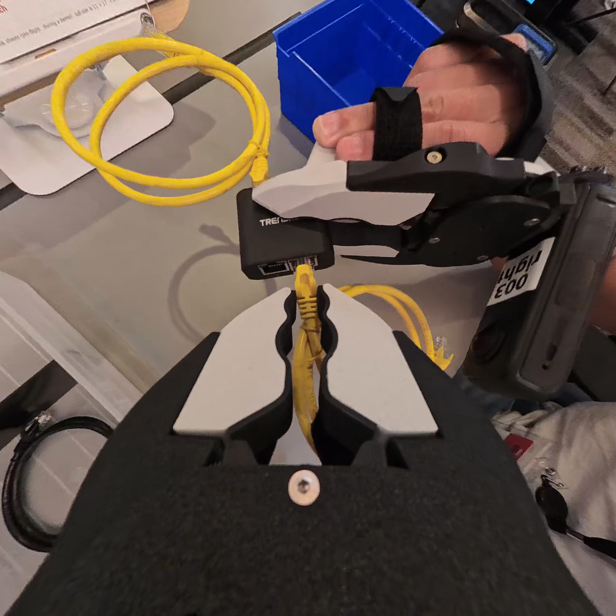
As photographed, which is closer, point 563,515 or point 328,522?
point 328,522

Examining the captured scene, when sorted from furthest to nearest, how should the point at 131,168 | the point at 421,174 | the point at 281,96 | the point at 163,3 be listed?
the point at 281,96, the point at 131,168, the point at 163,3, the point at 421,174

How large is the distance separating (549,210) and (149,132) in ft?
1.530

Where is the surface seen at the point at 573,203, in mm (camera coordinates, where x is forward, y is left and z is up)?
(115, -118, 46)

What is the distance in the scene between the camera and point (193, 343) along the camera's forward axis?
0.324 meters

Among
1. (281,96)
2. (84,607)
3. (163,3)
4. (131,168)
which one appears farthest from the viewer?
(281,96)

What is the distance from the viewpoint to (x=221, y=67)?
0.172m

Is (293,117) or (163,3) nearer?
(163,3)

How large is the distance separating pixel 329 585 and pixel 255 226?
0.142 meters

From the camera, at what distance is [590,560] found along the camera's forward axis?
251 mm

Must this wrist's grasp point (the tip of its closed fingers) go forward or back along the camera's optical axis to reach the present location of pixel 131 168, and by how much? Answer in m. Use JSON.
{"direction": "forward", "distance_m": 0.214}

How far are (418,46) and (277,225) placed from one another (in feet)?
1.519

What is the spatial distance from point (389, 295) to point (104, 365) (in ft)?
0.989

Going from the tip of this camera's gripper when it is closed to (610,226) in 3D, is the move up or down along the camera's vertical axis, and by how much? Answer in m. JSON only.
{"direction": "up", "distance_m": 0.028}

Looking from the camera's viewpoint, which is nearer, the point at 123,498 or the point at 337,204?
the point at 123,498

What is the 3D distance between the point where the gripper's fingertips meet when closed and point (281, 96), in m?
0.395

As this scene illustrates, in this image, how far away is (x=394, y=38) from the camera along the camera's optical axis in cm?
40.2

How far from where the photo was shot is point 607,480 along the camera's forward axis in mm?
264

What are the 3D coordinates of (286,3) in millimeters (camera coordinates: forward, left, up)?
(467, 40, 551)

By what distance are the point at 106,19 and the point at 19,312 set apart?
28.2cm

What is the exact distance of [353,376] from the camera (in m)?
0.077

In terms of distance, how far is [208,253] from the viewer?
350 millimetres

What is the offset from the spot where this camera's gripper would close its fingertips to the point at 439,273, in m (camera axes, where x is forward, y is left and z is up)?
(0.259, -0.205, 0.043)

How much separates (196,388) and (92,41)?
35.8 cm

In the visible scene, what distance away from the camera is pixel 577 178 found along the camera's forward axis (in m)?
0.128

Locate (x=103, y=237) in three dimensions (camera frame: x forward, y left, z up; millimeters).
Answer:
(332, 263, 90)

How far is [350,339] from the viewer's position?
0.090 metres
